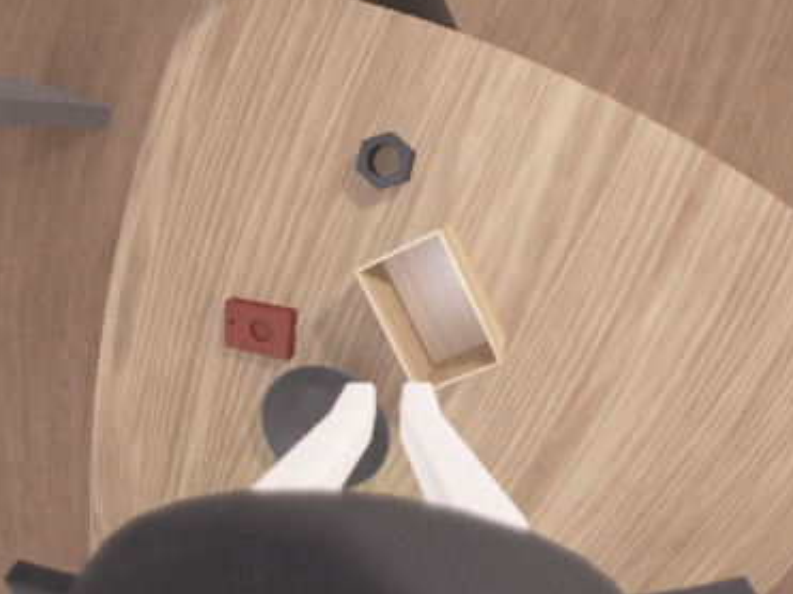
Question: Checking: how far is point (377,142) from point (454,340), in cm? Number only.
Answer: 16.5

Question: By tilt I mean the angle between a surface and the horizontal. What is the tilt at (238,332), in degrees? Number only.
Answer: 2

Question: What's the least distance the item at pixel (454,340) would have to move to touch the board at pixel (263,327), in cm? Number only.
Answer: 8.6

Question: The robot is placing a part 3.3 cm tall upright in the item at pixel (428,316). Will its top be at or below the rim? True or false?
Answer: True.

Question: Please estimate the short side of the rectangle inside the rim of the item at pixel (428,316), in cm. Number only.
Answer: 6.0

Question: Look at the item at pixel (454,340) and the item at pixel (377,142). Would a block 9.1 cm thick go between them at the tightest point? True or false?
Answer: False.

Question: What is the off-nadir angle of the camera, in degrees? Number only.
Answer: 18

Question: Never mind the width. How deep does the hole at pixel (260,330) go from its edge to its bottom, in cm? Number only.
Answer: 0.7

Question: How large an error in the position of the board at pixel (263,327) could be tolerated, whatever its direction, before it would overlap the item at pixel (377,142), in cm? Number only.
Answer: 12.6

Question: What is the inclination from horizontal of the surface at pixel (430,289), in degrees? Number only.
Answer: 0

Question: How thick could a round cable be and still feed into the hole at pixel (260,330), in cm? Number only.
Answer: 2.1

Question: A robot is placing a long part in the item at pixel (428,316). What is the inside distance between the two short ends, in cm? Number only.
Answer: 9.4

